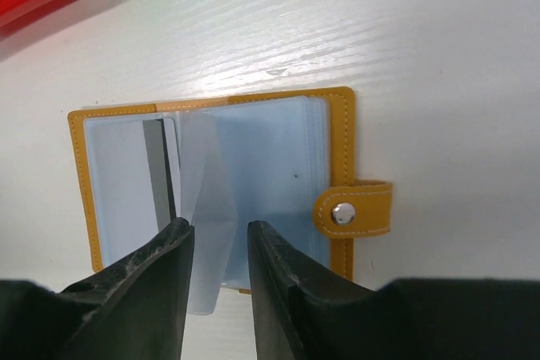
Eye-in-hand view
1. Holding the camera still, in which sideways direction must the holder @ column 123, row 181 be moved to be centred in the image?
right
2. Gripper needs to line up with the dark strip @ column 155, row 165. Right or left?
left
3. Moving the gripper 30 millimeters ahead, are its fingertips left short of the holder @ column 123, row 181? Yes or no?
yes
